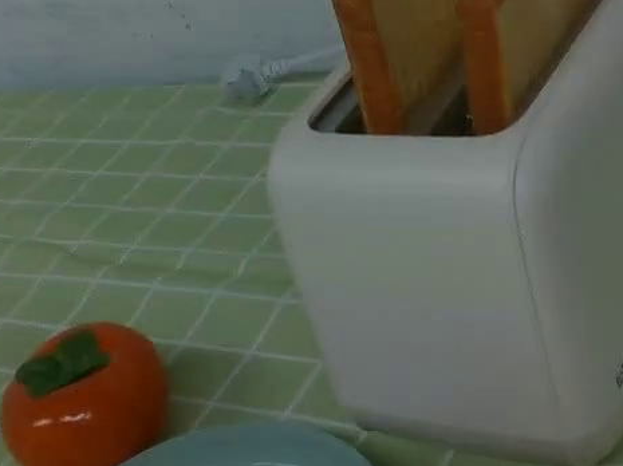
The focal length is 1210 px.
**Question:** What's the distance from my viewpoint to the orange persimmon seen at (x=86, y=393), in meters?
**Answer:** 0.577 m.

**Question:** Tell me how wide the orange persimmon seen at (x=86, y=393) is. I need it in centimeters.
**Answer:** Roughly 8.3 cm.

